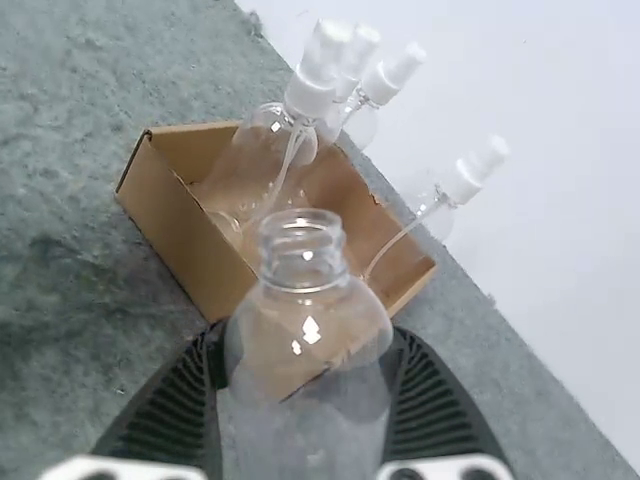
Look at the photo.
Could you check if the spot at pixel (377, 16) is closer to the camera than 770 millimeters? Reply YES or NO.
YES
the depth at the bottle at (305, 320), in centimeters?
10.9 centimeters.
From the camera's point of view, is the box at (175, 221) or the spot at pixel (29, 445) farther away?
The box at (175, 221) is farther.
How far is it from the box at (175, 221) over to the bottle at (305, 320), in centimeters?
Close to 14.8 centimeters.
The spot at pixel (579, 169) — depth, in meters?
It's about 0.389 meters away.
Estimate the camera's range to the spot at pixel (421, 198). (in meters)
0.287 meters, roughly.
